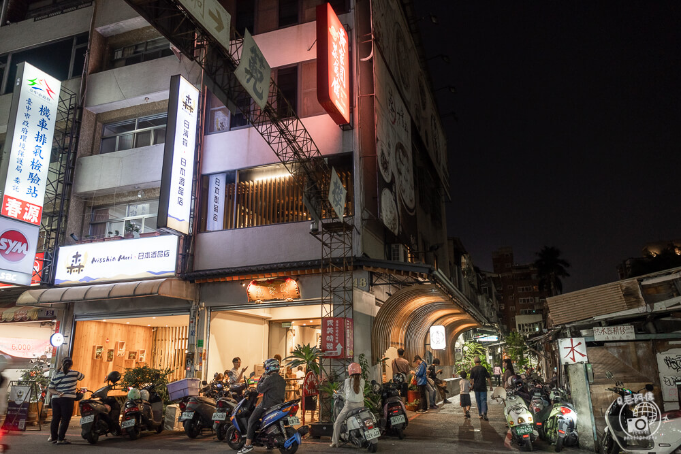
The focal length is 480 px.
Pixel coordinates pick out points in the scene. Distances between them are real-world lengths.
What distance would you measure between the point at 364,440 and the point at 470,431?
3798 millimetres

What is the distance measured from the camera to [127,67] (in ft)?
62.7

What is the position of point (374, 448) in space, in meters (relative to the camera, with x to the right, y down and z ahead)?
(0.64, 4.18, 8.97)

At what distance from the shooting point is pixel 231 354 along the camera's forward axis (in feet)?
55.0

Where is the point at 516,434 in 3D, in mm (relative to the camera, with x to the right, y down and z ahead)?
(3387, 3997, 9141)

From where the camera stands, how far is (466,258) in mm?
34875

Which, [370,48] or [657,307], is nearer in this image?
[657,307]

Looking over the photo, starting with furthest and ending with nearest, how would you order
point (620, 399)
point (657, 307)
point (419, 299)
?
point (419, 299), point (657, 307), point (620, 399)

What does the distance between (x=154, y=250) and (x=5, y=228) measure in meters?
4.26

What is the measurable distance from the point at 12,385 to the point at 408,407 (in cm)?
1235

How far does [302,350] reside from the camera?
1277 centimetres

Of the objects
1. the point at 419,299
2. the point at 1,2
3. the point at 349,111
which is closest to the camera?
the point at 349,111

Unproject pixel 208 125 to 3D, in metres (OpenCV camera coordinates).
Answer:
(-4.82, -3.69, 17.28)

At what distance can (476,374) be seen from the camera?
13977mm

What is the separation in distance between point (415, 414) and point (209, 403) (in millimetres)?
7248

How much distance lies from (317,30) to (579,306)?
10.4 meters

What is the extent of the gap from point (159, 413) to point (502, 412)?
11.2 meters

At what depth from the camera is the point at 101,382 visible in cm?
1777

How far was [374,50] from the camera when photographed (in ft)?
53.7

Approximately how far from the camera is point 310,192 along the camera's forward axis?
1370 centimetres

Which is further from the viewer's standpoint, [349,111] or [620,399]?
[349,111]

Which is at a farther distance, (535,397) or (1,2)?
(1,2)

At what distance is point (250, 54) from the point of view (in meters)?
11.4
